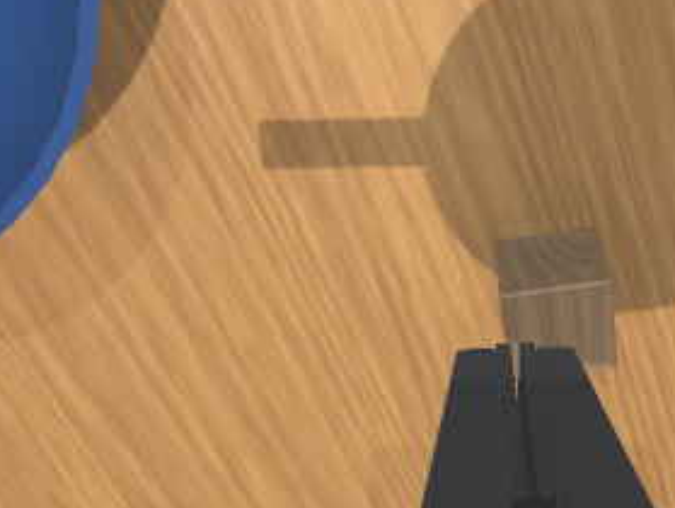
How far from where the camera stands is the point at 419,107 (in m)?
0.232

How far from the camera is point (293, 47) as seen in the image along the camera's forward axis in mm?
228

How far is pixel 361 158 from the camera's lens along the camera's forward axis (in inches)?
9.42

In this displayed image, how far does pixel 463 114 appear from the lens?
23.2cm

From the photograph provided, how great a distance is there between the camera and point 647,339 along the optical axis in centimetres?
25.8

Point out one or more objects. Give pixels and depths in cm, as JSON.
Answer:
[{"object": "block", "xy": [557, 296], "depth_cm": 22.7}]
